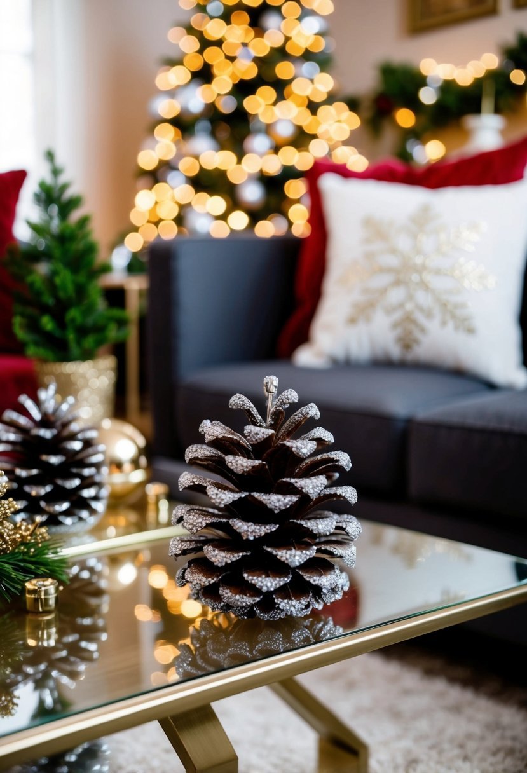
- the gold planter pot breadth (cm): 9.6
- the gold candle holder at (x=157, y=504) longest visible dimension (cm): 3.4
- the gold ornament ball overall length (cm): 6.2
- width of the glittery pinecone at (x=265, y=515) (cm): 11.2
